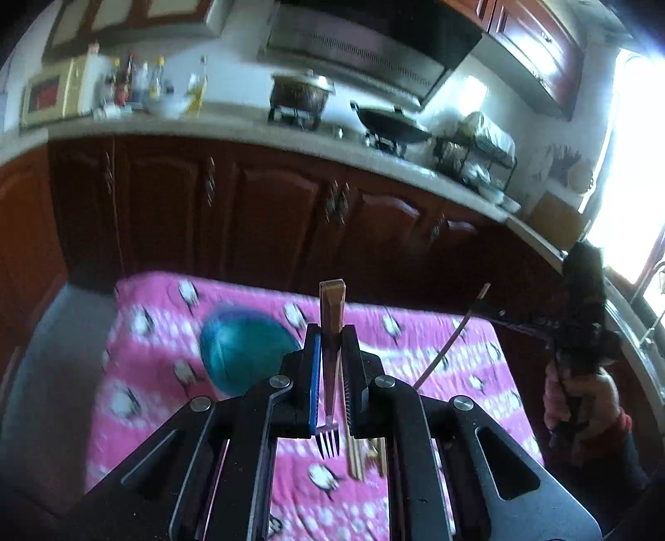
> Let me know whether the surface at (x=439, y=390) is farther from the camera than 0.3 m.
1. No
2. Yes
2.
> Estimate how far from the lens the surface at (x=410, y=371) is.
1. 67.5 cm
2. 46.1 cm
2.
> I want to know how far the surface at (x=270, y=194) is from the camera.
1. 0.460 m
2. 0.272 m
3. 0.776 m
3.
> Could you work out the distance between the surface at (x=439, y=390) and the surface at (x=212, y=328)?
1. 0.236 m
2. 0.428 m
2.
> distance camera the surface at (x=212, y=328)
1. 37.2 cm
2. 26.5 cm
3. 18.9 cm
2.
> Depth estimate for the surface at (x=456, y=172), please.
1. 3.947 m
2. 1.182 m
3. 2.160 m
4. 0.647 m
2.
